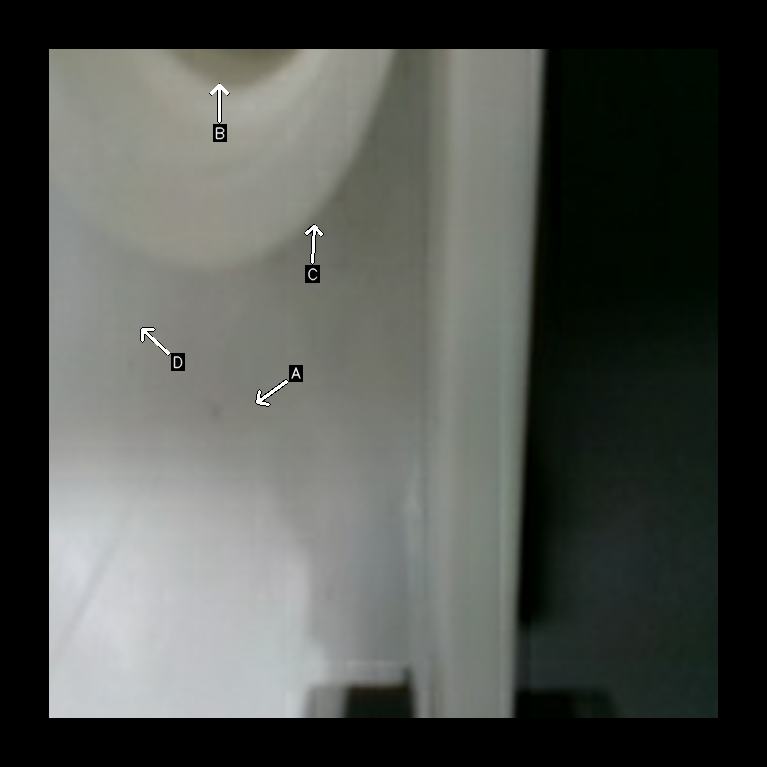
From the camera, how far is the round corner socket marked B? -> That's 7.4cm.
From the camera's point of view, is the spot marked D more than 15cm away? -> no
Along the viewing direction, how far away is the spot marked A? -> 8.4cm from the camera.
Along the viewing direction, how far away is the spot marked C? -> Estimated at 7.9cm.
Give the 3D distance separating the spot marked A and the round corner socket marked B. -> I'd say 2.4cm.
